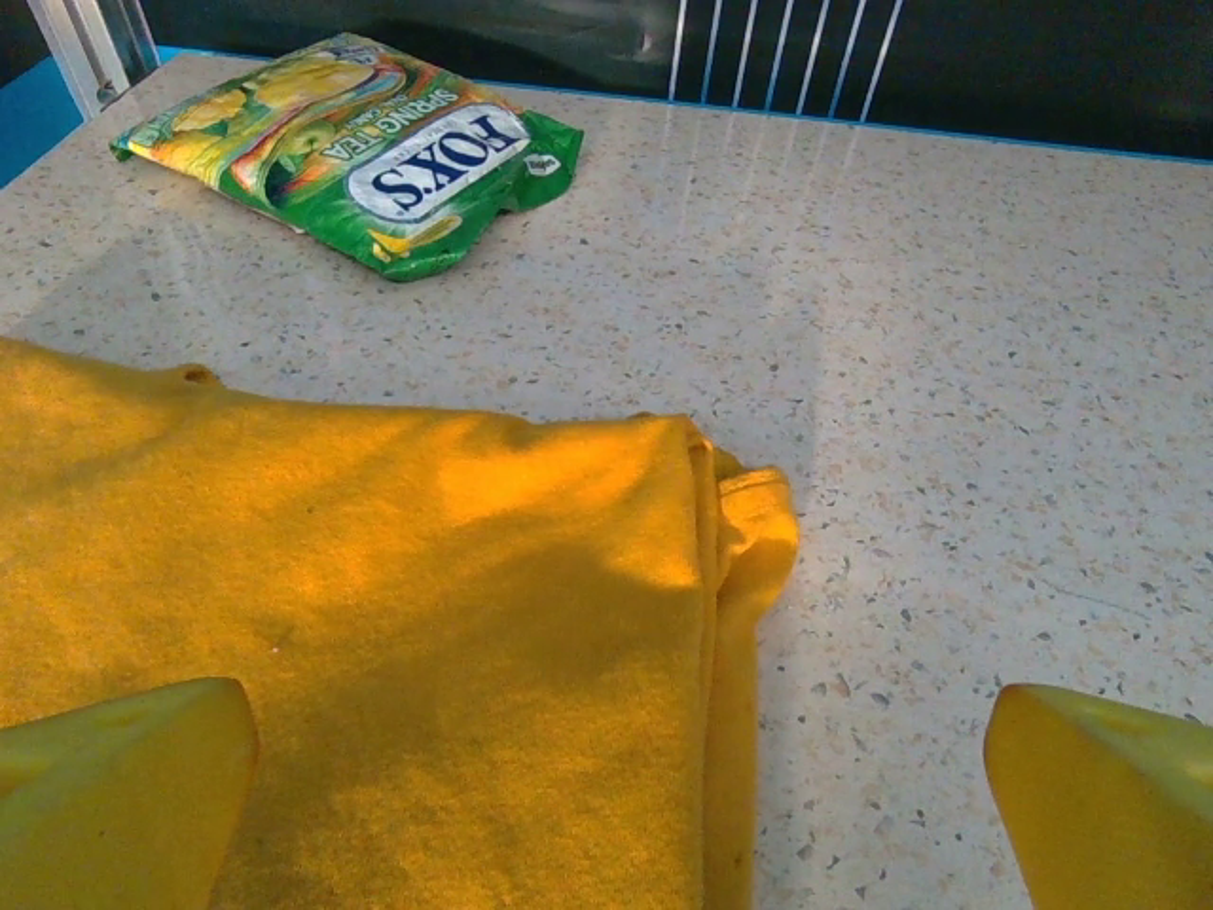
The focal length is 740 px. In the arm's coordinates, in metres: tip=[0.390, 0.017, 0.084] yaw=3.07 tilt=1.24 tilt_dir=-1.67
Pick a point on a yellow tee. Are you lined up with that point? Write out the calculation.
Yellow tee: pixel (361, 588)
Going straight down, the gripper lands at: (592, 836)
Offset right in the image ~ -0.052 m
Offset up in the image ~ 0.050 m
Image right, in the arm's axes = (cos(yaw), sin(yaw)) = (cos(3.07), sin(3.07)) = (-0.997, 0.072)
Image up, in the arm's axes = (-sin(yaw), cos(yaw)) = (-0.072, -0.997)
Move = offset right * image right + offset up * image up = -0.052 * (-0.997, 0.072) + 0.050 * (-0.072, -0.997) = (0.048, -0.054) m
New position = tip + move = (0.390, 0.017) + (0.048, -0.054) = (0.438, -0.037) m
Length of the move = sqrt(0.048**2 + (-0.054)**2) = 0.072 m
Lined up (within 0.02 m)? 0.072 >= 0.02, so no
